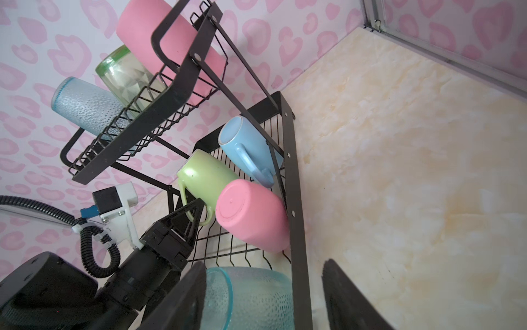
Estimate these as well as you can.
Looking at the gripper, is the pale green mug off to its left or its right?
That's left.
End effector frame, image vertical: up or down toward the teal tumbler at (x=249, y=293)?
Shift down.
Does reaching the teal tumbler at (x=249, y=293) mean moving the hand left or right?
From what I can see, left.
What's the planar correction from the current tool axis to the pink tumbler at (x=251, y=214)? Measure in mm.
The gripper should go 13 mm to the left and 54 mm down.
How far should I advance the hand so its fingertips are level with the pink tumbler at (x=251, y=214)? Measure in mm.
Still 104 mm.
